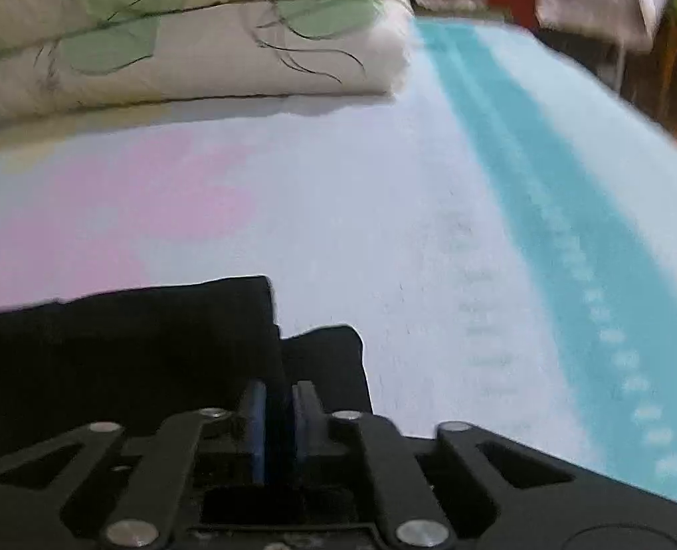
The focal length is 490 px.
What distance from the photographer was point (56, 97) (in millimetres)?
519

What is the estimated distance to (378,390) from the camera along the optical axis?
0.736ft

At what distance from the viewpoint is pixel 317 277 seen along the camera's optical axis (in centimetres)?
29.0

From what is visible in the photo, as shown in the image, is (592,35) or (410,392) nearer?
(410,392)

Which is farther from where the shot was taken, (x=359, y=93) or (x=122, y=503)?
(x=359, y=93)

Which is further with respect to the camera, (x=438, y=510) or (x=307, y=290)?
(x=307, y=290)

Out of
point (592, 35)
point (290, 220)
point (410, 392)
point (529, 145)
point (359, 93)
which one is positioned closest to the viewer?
point (410, 392)

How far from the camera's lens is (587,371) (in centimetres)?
22.7

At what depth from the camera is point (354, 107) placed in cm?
51.3

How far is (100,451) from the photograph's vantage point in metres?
0.072

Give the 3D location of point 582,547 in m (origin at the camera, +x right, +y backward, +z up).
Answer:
(0.033, -0.052, -0.035)

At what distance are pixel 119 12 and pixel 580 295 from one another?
1.807 ft

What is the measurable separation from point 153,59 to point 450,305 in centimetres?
44.4

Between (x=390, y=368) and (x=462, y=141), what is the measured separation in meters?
0.285

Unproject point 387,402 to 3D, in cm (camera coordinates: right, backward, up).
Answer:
(2.3, -21.9, -5.8)

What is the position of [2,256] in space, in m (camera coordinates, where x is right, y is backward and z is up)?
(-0.254, -0.313, 0.014)

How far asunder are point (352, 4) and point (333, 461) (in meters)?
0.539

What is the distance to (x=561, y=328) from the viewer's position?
253 mm

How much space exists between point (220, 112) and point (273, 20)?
4.77 inches

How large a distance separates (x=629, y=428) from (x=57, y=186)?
472 mm

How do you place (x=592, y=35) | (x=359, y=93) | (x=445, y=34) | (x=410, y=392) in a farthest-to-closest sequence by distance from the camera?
(x=592, y=35) > (x=445, y=34) > (x=359, y=93) > (x=410, y=392)

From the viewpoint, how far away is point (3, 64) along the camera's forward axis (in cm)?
50.3

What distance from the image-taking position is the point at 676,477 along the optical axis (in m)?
0.173
